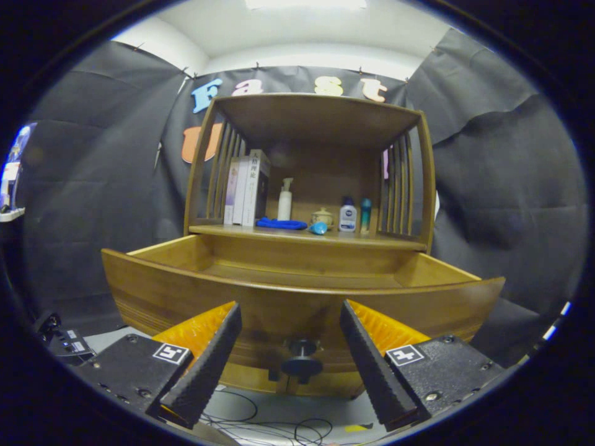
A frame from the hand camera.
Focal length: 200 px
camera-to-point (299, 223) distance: 60.8 centimeters
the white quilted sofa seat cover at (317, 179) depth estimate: not found
